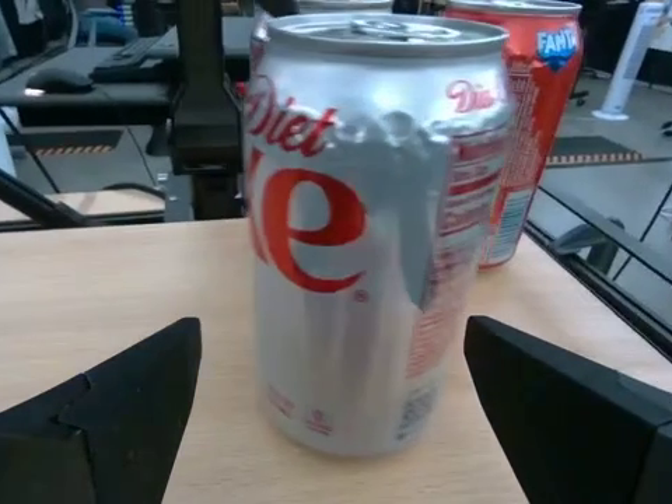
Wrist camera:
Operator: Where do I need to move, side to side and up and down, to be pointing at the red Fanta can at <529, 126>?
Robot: right by 86 mm, then up by 39 mm
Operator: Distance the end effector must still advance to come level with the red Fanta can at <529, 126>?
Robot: roughly 98 mm
